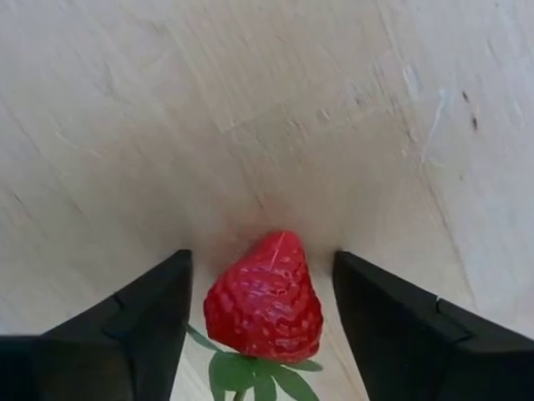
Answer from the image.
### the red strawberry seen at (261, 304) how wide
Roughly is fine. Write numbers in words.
Three centimetres.

